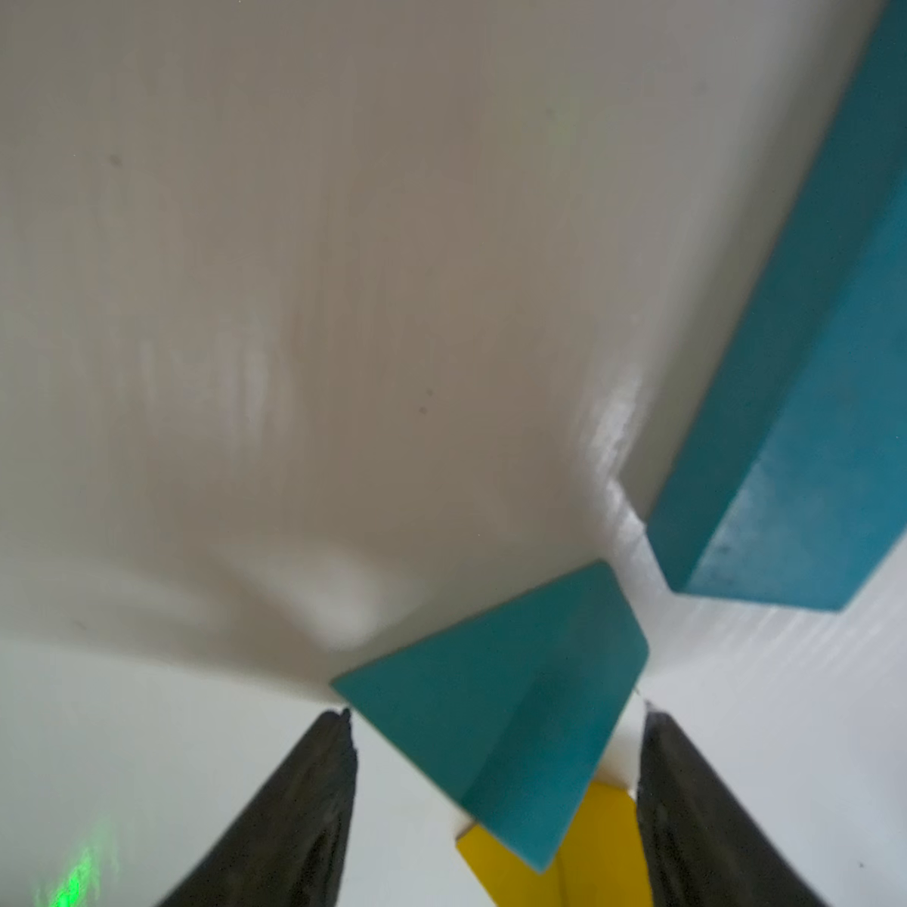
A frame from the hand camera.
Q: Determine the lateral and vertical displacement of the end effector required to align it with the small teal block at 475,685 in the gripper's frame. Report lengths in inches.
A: left by 0.1 in and up by 0.7 in
